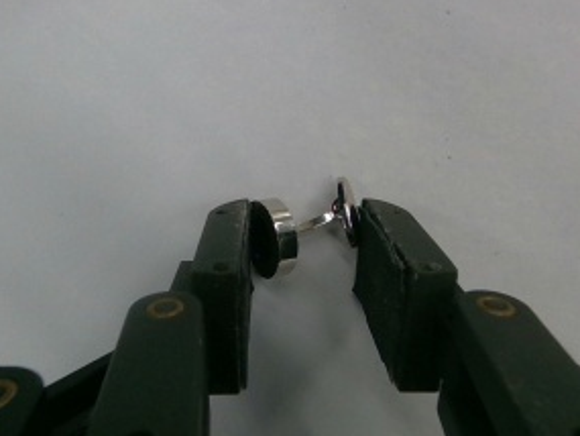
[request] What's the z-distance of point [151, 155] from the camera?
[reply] 114 millimetres.
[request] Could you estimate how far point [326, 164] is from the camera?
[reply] 113 millimetres.
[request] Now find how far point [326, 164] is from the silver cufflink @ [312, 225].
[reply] 17 millimetres.
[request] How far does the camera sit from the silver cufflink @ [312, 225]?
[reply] 105 millimetres.
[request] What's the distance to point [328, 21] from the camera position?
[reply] 115 millimetres.
